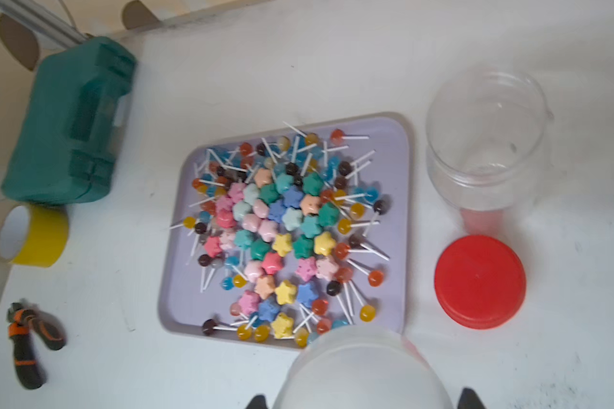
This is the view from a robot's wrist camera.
**Question:** Please report the distance between the lens and the red lid located at x=480, y=279. Tell me briefly.
**Answer:** The depth is 24.9 cm.

**Question:** In this image, is the yellow tape roll located at x=34, y=229 narrower than 5 cm? (yes/no)
**Answer:** No.

**Question:** Let me know the depth of the lilac tray located at x=185, y=307. Tell me briefly.
**Answer:** 38.9 cm or so.

